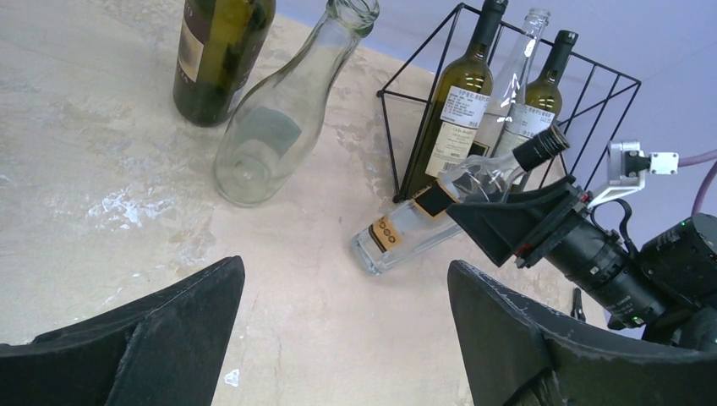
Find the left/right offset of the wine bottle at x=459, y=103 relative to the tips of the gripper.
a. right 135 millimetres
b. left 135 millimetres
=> a.
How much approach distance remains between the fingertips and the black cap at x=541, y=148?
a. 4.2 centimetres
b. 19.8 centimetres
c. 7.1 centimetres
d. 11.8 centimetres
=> b.
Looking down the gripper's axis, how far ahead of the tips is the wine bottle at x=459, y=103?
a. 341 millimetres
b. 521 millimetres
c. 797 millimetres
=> a.
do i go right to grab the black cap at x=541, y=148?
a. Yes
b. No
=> a.
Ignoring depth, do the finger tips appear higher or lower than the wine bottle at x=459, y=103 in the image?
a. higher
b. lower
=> b.
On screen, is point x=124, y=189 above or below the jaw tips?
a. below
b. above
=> b.
